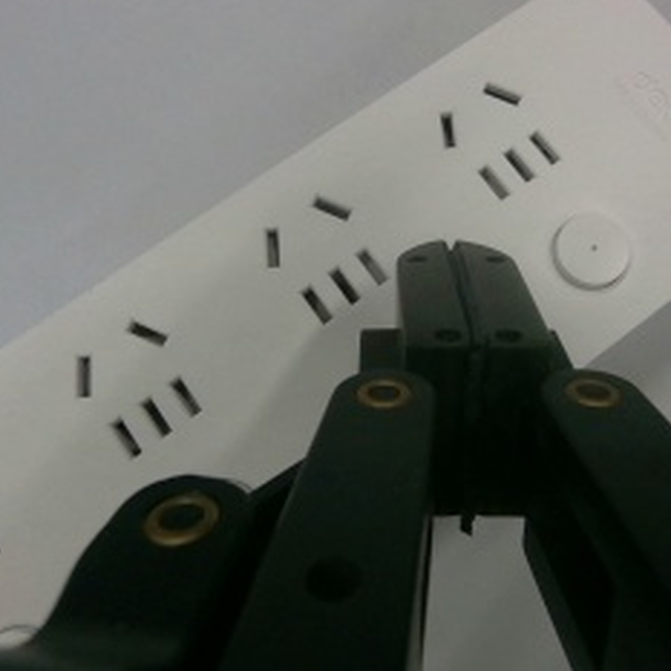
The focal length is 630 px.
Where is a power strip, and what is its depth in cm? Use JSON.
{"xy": [568, 148], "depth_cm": 12.4}
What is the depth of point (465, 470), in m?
0.083
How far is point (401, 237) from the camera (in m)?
0.120
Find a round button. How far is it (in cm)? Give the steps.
Position in the image: (591, 237)
Endpoints: (554, 251), (629, 251)
Apparent size = 629 - 554 = 75 px
Real size ≈ 1.4 cm
Distance from the camera = focal length · real size / apparent size = 630 · 1.4 / 75 = 11.8 cm
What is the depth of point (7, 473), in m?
0.110
